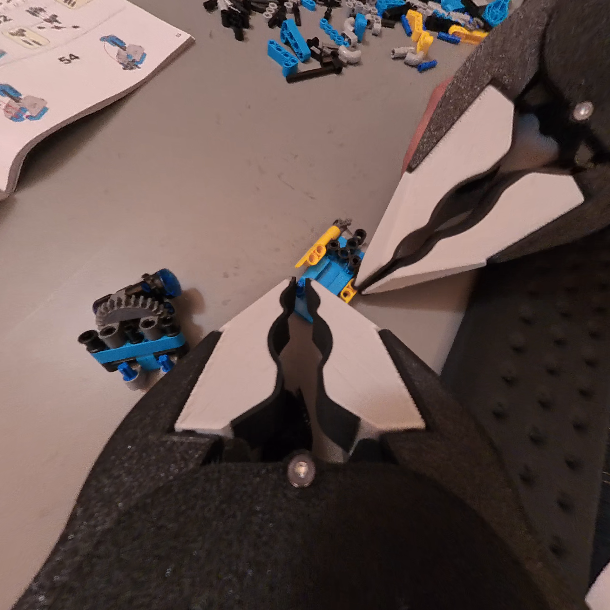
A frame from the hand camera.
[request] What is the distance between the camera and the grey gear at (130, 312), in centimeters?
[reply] 11.4 centimeters
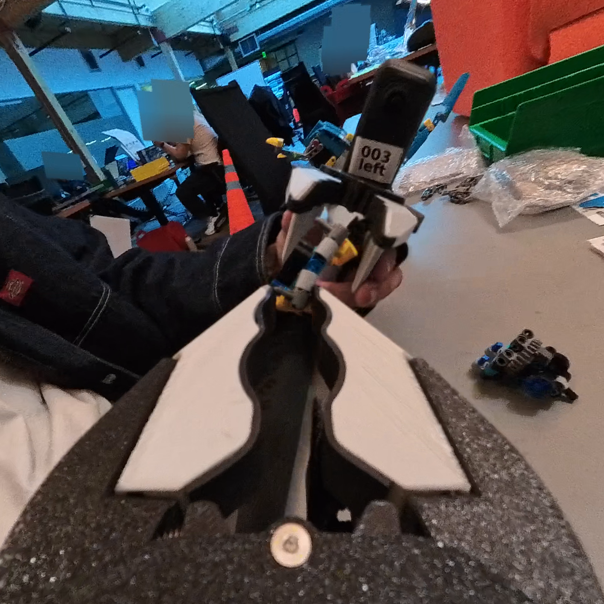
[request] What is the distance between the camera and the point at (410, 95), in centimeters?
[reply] 26.1 centimeters
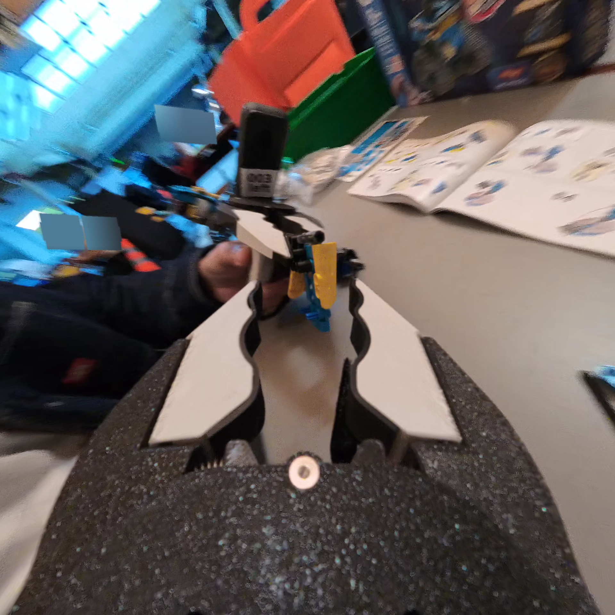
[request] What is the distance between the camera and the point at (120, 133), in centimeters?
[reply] 482.4 centimeters
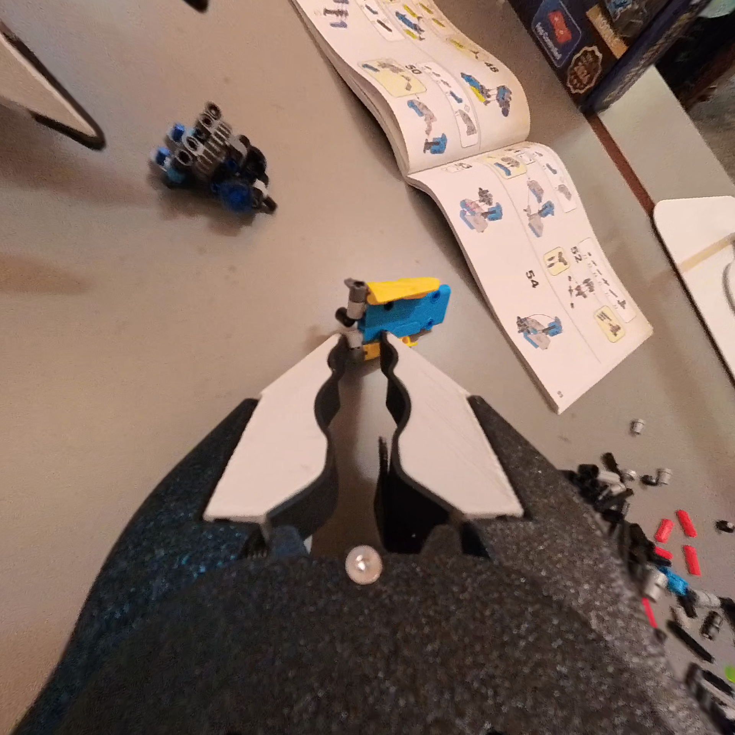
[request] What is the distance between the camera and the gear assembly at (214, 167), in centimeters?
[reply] 14.3 centimeters
